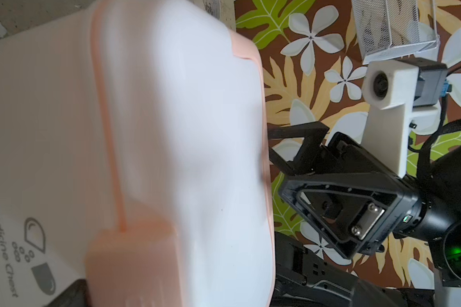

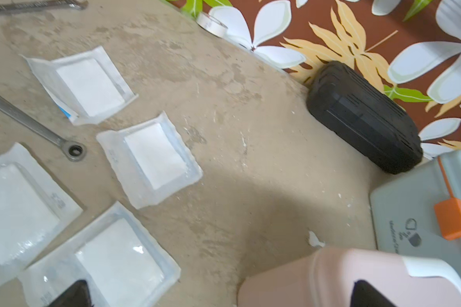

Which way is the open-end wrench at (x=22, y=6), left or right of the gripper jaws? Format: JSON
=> {"result": "left"}
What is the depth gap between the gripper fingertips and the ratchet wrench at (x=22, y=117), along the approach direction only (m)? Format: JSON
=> {"result_m": 0.203}
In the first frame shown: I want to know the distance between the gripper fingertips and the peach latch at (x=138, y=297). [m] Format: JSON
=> {"result_m": 0.029}
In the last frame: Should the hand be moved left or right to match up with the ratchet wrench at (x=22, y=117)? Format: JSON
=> {"result": "left"}
